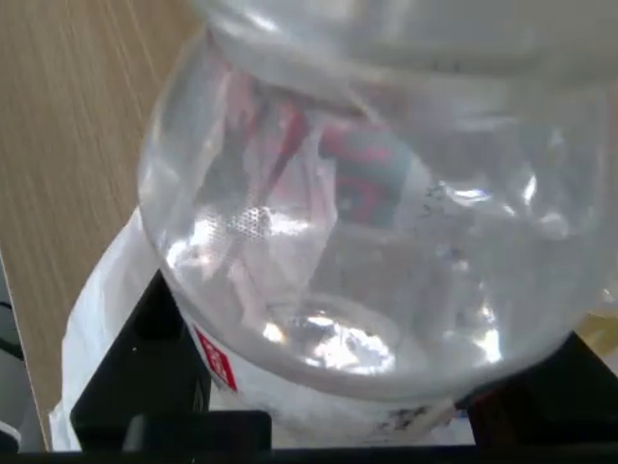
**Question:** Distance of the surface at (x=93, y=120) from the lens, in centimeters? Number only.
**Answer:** 30.5

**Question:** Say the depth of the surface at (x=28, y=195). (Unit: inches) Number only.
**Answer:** 10.9

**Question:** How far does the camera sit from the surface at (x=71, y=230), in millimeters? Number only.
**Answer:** 277

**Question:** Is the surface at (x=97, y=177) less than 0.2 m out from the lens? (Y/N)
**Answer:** N.

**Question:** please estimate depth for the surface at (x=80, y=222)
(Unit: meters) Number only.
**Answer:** 0.280

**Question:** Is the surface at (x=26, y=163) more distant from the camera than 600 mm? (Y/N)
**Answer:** N.

